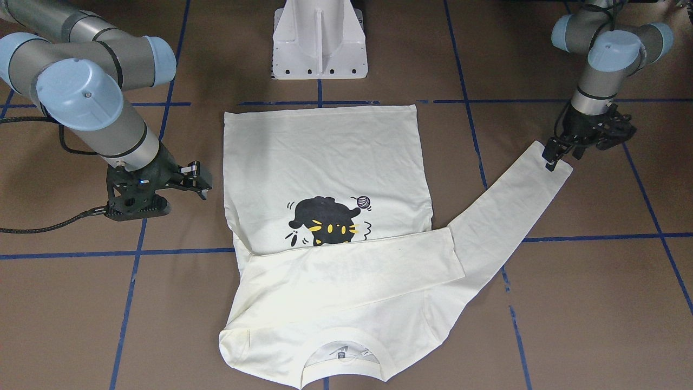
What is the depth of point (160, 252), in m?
0.81
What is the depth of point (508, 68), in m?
1.08
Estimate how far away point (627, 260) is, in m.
0.85
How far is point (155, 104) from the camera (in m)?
0.97
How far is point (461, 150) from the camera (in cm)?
96.1
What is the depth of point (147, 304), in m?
0.77
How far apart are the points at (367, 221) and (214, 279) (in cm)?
35.6
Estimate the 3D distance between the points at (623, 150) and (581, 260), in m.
0.35
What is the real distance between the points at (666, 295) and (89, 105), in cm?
111.3
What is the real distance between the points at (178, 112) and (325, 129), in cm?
37.9
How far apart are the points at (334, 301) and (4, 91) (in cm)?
100.5
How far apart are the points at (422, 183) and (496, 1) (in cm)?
72.1
